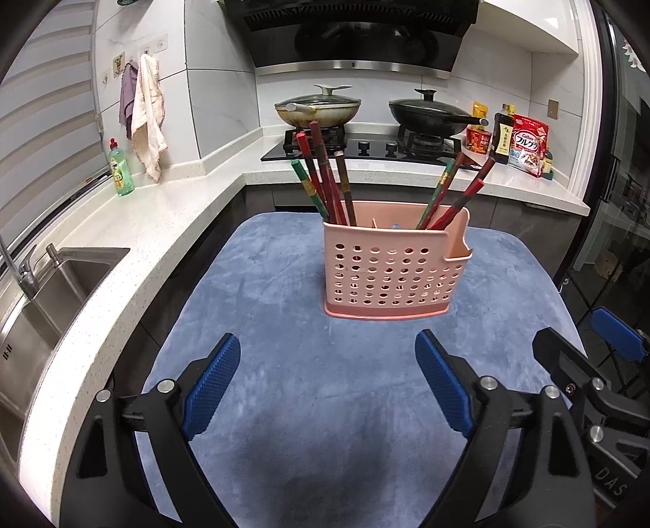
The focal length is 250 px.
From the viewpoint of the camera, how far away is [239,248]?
1.537 ft

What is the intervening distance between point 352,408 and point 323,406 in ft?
0.10

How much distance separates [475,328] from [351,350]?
18.7cm

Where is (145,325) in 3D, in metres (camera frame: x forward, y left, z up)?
(0.330, 0.302, -0.104)

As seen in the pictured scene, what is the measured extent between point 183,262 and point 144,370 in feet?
0.72

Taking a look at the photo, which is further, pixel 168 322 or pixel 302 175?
pixel 168 322

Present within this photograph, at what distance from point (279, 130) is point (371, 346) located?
1.14 metres

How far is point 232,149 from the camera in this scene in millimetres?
823

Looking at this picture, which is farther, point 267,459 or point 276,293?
point 276,293

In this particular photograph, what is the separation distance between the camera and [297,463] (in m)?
0.19

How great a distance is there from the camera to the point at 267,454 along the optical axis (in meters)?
0.20

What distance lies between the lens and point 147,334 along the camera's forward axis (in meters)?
0.33

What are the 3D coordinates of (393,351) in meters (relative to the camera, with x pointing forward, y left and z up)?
(0.295, -0.085, -0.111)

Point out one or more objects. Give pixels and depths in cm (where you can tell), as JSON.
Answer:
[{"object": "pink perforated utensil holder", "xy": [394, 268], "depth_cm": 27.8}, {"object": "blue mat", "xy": [284, 309], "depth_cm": 35.2}, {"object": "white L-shaped counter", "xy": [134, 244], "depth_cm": 40.5}, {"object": "steel sink", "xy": [45, 301]}, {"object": "green soap bottle", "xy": [120, 169], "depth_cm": 61.8}]

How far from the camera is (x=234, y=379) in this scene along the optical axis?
0.27m

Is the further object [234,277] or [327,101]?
[327,101]

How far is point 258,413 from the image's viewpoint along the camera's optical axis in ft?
0.77

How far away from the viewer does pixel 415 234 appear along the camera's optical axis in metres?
0.25
